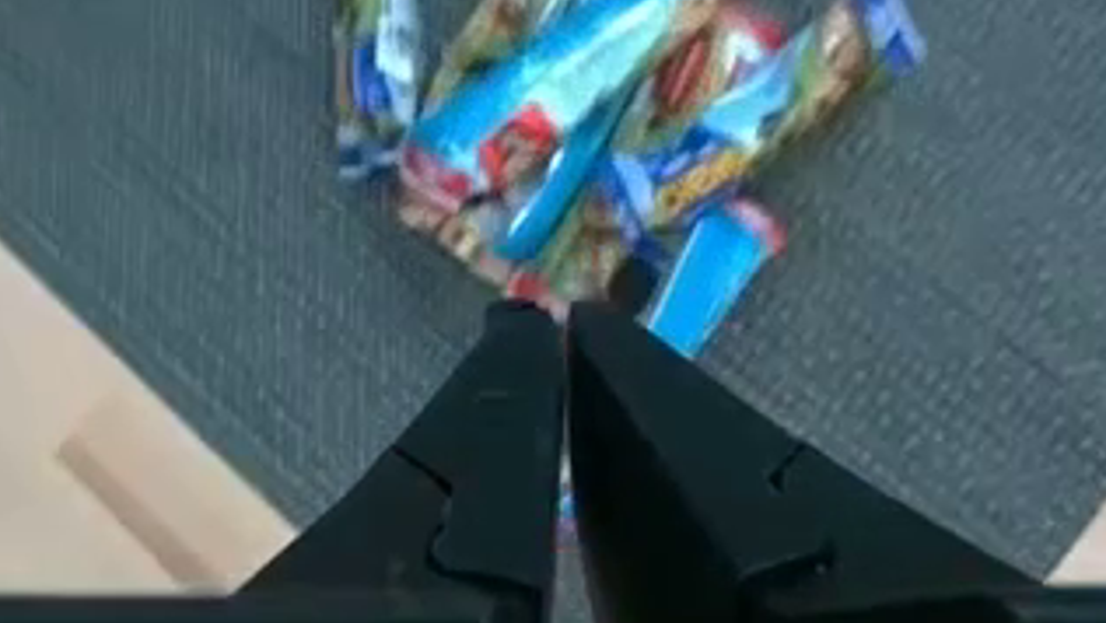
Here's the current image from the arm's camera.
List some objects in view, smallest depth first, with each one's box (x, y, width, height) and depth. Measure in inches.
1. blue snack bar wrapper: [644, 200, 140, 157]; 14.6 in
2. blue snack bar wrapper: [494, 88, 143, 178]; 15.3 in

